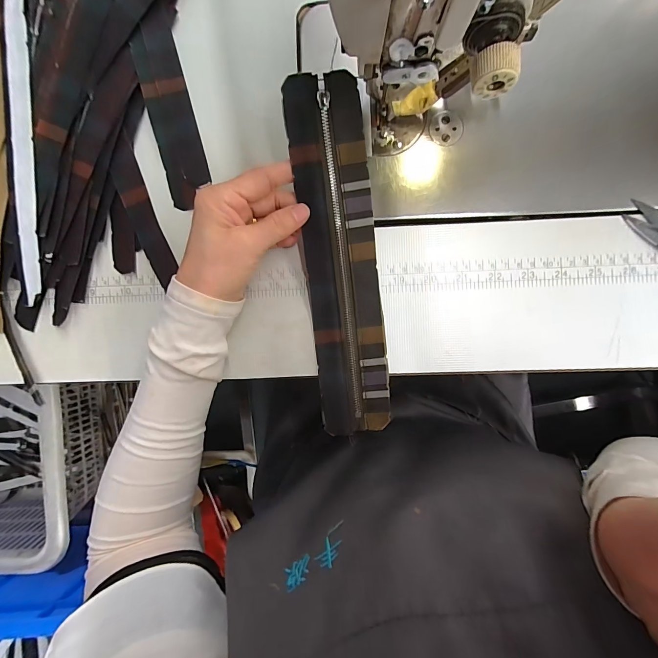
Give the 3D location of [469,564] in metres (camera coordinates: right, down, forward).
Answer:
(0.072, 0.121, 0.174)

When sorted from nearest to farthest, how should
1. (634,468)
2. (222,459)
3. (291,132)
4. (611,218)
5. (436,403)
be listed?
1. (634,468)
2. (291,132)
3. (611,218)
4. (436,403)
5. (222,459)

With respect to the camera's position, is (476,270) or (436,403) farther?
(436,403)

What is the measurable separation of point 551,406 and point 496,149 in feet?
2.376

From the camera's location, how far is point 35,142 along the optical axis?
0.878ft

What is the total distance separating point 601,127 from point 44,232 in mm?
503

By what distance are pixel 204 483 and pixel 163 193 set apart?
2.640ft

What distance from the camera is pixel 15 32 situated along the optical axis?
10.45 inches

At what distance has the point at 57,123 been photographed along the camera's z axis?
26.8 centimetres

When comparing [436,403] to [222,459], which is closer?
[436,403]

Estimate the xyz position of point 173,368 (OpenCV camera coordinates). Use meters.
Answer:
(-0.105, 0.027, 0.229)

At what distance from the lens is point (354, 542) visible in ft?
0.625

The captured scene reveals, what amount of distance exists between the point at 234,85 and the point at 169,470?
31.3 centimetres

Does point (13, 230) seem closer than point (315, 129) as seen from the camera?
No

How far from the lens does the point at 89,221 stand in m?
0.274

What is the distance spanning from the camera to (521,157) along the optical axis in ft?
1.238

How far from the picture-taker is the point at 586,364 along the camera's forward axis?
0.268 meters

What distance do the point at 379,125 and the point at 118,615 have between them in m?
0.385

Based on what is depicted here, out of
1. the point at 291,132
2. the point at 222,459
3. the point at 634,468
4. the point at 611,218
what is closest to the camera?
the point at 634,468

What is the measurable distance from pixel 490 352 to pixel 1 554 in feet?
1.993

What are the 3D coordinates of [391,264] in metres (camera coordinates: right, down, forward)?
(0.051, -0.053, 0.275)

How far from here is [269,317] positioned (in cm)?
28.1

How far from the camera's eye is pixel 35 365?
28.9 centimetres
